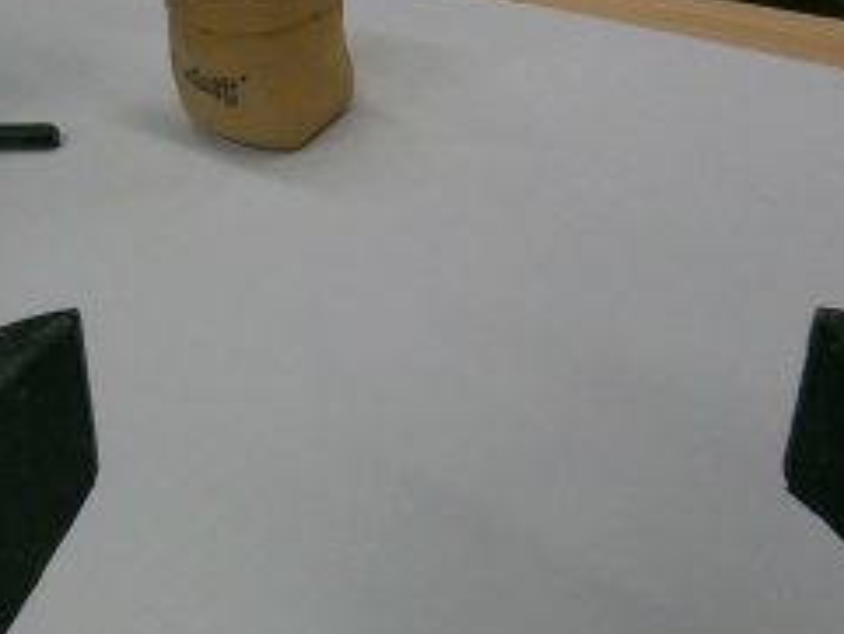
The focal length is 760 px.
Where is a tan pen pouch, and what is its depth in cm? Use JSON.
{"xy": [260, 36], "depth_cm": 31.2}
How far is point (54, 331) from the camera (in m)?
0.08
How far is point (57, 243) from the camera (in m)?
0.32
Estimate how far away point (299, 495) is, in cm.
22.0
